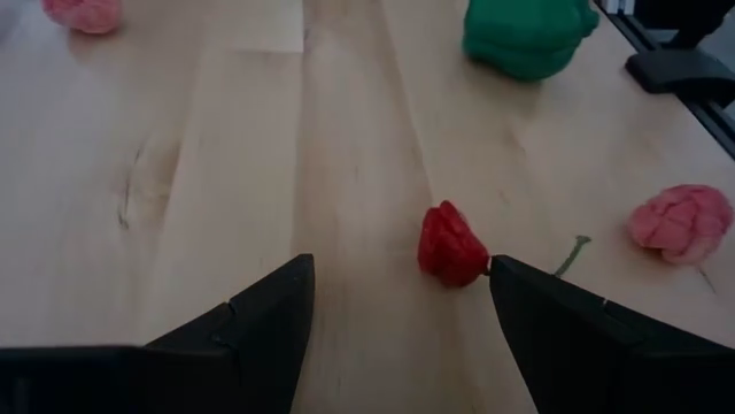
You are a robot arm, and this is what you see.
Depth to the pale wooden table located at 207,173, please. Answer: approximately 13.4 cm
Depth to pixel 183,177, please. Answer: approximately 13.1 cm
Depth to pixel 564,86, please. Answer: approximately 18.9 cm
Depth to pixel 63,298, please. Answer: approximately 10.3 cm
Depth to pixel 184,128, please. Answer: approximately 14.5 cm
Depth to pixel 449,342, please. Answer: approximately 10.8 cm
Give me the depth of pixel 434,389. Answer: approximately 10.0 cm
